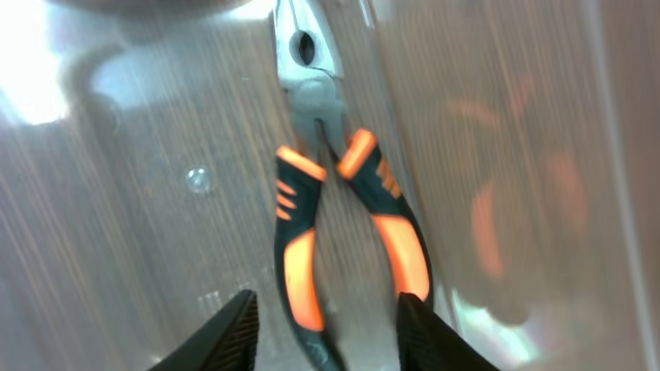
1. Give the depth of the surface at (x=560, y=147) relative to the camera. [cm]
13.4 cm.
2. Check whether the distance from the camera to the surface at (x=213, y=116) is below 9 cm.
No.
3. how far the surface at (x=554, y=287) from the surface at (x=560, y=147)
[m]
0.059 m.
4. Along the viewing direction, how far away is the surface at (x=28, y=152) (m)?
0.123 m.
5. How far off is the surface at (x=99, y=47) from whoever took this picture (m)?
0.119 m.
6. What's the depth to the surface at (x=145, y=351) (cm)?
13.6 cm.
